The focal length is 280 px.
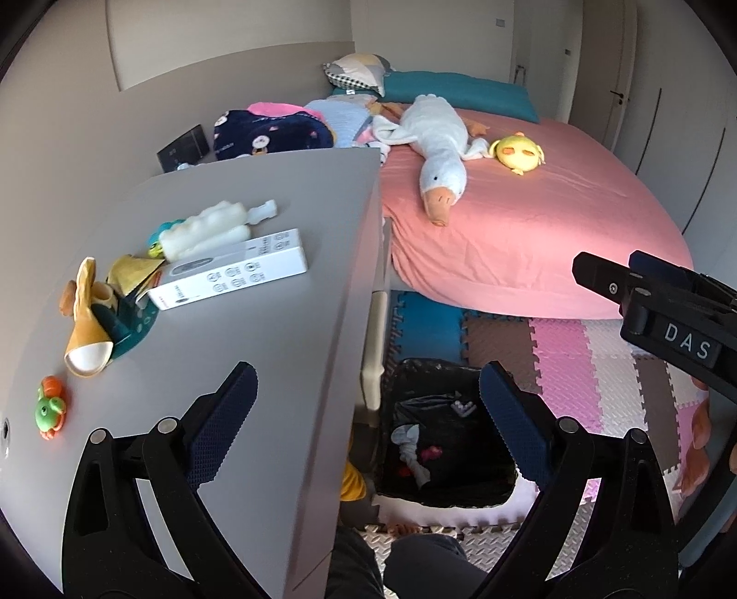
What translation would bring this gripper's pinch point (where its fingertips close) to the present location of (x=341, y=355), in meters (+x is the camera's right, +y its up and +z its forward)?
(-0.021, -0.009, 0.070)

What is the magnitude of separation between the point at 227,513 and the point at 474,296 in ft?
3.147

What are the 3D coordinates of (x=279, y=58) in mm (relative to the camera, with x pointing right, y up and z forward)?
(-375, 966, 822)

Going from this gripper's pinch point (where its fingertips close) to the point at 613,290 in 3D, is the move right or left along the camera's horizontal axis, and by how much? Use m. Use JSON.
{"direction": "right", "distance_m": 0.116}

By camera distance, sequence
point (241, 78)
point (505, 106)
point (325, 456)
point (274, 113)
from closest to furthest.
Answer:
1. point (325, 456)
2. point (274, 113)
3. point (241, 78)
4. point (505, 106)

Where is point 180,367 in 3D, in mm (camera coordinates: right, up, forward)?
(-139, -53, 170)

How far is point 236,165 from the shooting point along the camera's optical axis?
0.378 meters

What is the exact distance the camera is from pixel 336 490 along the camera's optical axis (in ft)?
0.662

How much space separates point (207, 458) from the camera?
64mm

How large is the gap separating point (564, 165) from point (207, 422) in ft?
4.752

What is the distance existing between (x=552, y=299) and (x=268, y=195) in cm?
99.9

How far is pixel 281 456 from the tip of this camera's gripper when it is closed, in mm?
75

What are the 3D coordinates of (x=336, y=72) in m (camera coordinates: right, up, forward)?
(-0.203, 1.330, 1.317)

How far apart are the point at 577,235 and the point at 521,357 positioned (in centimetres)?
47.9

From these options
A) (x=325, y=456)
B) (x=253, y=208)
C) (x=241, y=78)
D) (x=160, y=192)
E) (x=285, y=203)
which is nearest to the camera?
(x=325, y=456)

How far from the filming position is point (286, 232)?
0.215m

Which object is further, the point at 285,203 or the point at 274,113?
the point at 274,113

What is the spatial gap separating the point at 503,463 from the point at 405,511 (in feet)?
1.019

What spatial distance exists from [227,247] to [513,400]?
22.1cm

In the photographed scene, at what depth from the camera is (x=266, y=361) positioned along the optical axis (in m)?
0.174

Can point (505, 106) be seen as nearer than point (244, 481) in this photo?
No

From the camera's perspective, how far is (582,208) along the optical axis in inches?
30.07

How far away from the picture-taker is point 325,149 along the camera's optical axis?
0.381 m

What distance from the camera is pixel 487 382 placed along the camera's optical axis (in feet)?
0.322

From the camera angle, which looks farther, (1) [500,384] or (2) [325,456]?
(2) [325,456]

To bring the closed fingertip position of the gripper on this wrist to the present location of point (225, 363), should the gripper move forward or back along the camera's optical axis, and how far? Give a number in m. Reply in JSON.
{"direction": "forward", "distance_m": 0.042}

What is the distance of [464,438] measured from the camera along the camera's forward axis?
0.737 m
